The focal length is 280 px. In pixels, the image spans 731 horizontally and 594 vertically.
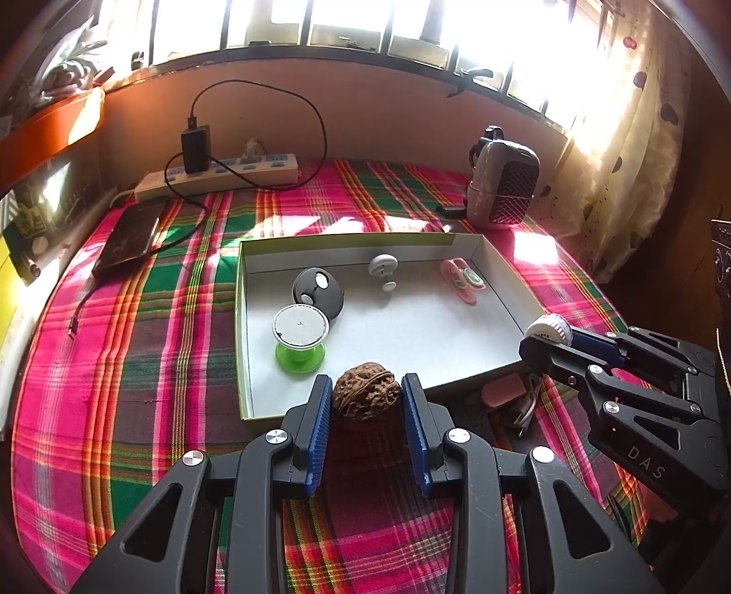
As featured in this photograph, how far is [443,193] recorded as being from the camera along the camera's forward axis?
1.450 ft

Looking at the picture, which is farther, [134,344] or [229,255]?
[229,255]

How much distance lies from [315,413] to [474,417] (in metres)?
0.11

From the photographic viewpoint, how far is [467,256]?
0.964 feet

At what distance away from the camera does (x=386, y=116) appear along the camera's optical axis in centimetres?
42.9

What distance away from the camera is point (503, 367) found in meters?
0.17

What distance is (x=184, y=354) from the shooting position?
170 millimetres

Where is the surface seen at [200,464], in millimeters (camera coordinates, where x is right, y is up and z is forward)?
(-47, -44, 62)

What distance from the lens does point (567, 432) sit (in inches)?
6.85

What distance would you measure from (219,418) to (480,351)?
0.653ft

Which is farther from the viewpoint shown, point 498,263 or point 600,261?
point 600,261

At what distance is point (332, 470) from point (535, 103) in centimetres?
79.1

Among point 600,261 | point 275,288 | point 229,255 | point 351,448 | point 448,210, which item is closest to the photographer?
point 351,448

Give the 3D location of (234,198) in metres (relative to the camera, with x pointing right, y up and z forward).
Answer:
(-0.173, 0.147, 0.322)

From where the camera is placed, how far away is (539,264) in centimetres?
34.2

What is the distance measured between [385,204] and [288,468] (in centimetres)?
35.7

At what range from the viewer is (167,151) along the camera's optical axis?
1.148 ft

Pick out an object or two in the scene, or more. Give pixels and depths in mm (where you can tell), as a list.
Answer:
- white knob (383, 271): 236 mm
- white box (496, 270): 264 mm
- cable (527, 412)
- black dome (319, 291): 202 mm
- green-based spool (300, 338): 159 mm
- brown walnut (366, 396): 108 mm
